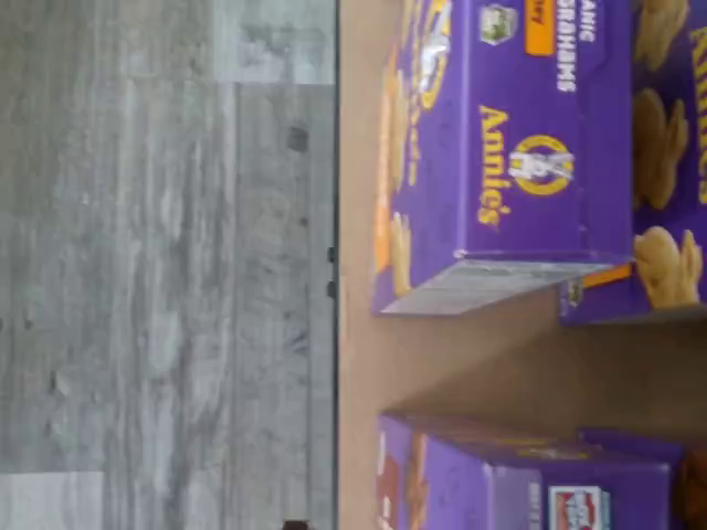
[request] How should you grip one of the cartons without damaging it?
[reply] Gently by opposite sides, without crushing the cardboard.
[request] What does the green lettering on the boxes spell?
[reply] The brand lettering is yellow rather than green, and it spells Annie's.
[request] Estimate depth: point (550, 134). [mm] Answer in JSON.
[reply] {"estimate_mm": 172}
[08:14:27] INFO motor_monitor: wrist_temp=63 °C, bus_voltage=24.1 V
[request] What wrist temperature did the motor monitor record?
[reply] The motor monitor recorded a wrist temperature of 63 °C.
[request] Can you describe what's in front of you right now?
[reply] I see several purple snack boxes on a tan surface on the right side of the view. On the left is a grey, wood-look floor, with a dark line along the edge between the two areas.
